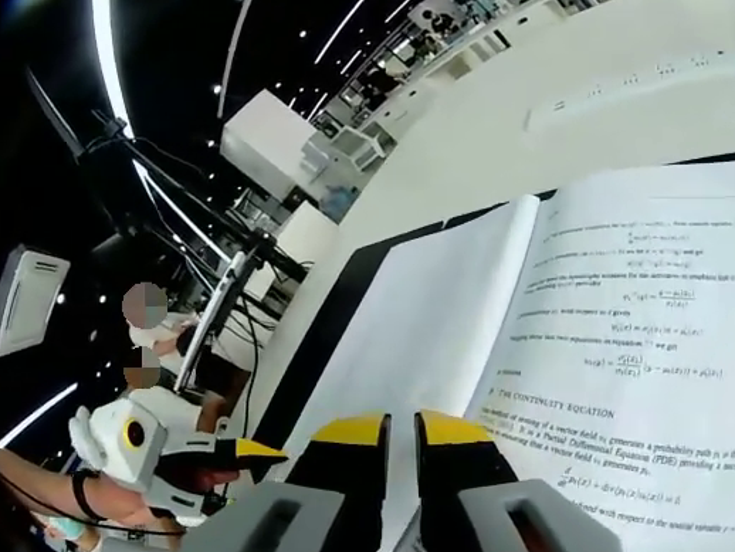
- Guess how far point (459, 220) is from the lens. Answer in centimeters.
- Close to 24.4 centimeters.
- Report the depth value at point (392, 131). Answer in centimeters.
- I'd estimate 265.3 centimeters.
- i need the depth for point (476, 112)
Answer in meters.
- It's about 0.407 meters away.
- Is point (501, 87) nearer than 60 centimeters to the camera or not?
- yes
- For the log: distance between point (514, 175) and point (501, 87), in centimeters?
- Roughly 31.3 centimeters.
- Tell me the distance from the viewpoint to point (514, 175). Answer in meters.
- About 0.217 meters.
